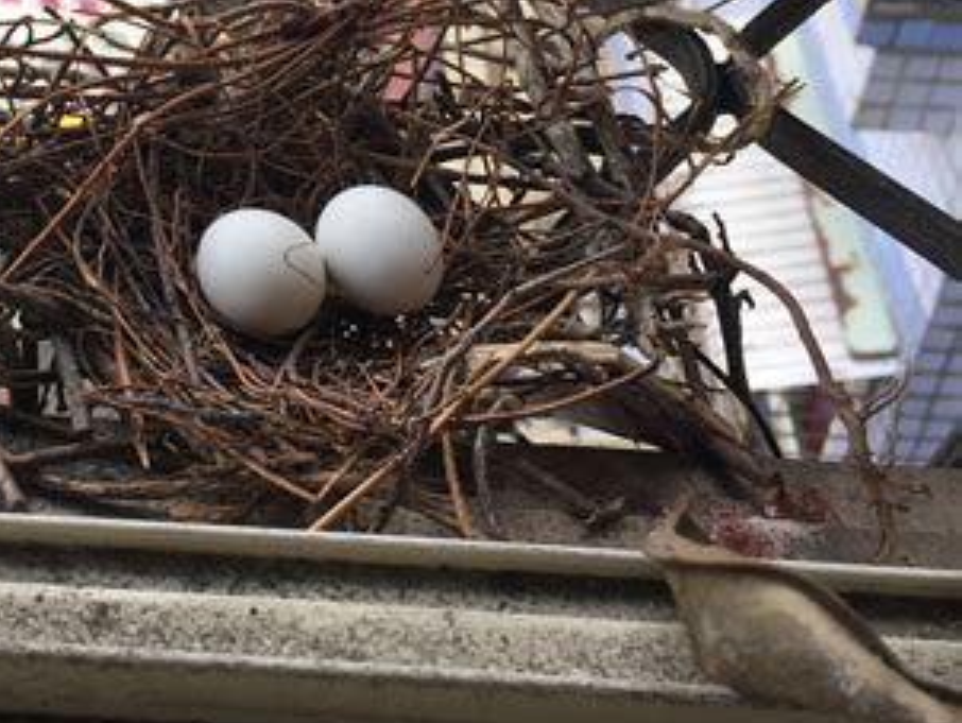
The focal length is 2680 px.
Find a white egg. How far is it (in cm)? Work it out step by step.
Position in the image: (259, 272)
Endpoints: (208, 227), (313, 313)
Apparent size = √((313 − 208)² + (313 − 227)²) = 136 px
Actual size ≈ 3.1 cm
Distance = focal length × actual size ÷ apparent size = 2680 × 3.1 ÷ 136 = 61.1 cm
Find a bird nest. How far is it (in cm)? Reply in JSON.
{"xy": [195, 128], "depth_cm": 65.6}
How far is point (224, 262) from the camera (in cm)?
61.6
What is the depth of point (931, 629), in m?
0.548
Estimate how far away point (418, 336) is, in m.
0.630
